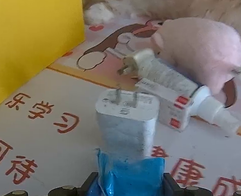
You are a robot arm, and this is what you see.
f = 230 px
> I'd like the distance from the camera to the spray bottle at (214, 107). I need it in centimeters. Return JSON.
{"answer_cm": 19.2}
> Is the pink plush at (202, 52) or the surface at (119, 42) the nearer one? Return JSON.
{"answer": "pink plush at (202, 52)"}
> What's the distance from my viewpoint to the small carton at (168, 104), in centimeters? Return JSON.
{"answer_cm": 19.5}
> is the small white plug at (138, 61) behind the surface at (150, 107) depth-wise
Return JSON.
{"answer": true}
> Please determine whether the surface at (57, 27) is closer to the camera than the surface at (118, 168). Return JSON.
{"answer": false}
